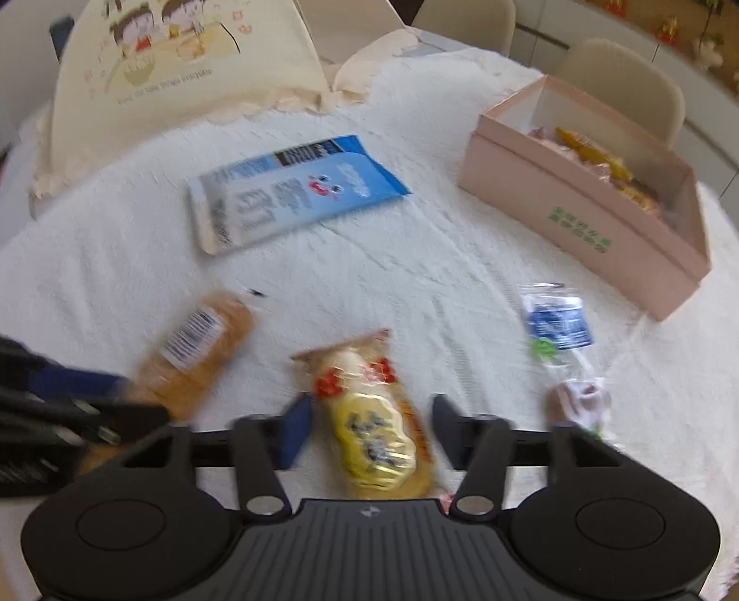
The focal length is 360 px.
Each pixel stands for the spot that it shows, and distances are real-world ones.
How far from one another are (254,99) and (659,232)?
0.40m

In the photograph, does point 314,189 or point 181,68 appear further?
point 181,68

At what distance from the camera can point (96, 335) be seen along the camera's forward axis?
0.609ft

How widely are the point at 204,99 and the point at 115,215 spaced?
16.8 cm

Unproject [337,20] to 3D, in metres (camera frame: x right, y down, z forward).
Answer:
(-0.063, -0.556, 0.540)

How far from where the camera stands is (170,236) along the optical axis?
23.3cm

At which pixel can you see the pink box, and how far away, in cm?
[590,204], 20.4 cm

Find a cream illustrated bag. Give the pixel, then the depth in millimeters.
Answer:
(184,65), 293 millimeters

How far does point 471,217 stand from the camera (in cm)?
25.4

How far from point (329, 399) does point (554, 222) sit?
8.02 inches

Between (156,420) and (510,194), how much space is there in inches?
10.36

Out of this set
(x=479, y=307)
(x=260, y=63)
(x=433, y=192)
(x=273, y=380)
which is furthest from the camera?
(x=260, y=63)

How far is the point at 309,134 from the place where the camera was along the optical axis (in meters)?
0.31

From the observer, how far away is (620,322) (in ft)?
0.69

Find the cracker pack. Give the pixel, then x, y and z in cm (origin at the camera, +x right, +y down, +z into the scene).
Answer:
[198,356], at (-8.2, 2.6, 15.5)

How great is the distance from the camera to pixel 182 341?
0.16 metres

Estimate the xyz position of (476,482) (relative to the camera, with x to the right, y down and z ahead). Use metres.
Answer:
(0.022, 0.036, 0.062)

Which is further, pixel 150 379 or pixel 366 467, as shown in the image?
pixel 150 379

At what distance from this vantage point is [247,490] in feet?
0.19

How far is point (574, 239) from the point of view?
9.02 inches
